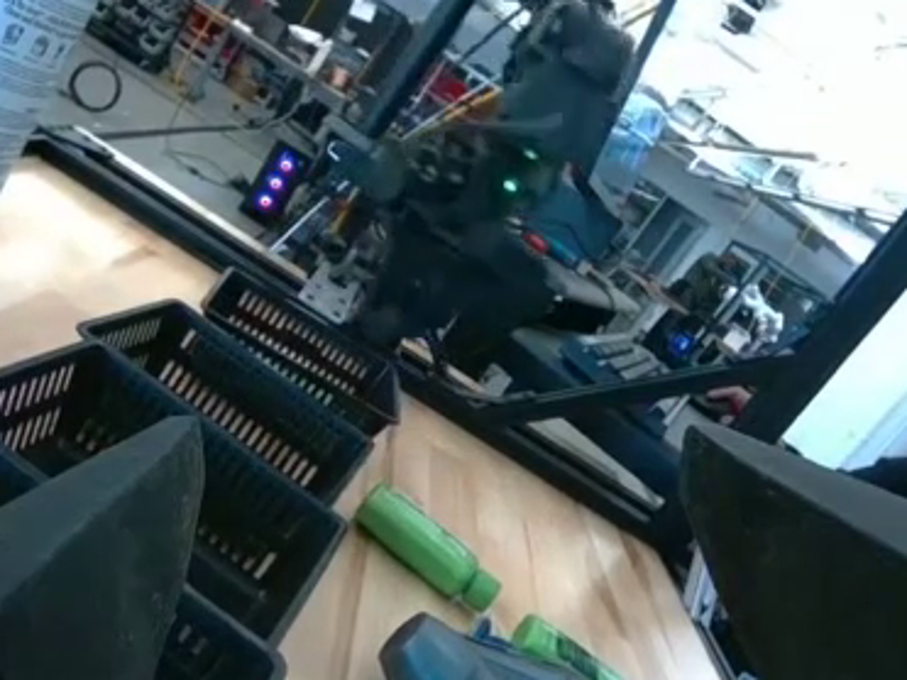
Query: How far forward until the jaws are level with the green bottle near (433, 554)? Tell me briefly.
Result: Around 0.319 m forward.
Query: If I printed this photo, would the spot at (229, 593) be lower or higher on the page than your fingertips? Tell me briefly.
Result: The spot at (229, 593) is lower in the photo.
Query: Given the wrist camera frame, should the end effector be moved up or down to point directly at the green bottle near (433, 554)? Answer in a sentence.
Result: Go down.
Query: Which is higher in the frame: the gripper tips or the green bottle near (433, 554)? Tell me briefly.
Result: In the frame, the gripper tips appear higher than the green bottle near (433, 554).
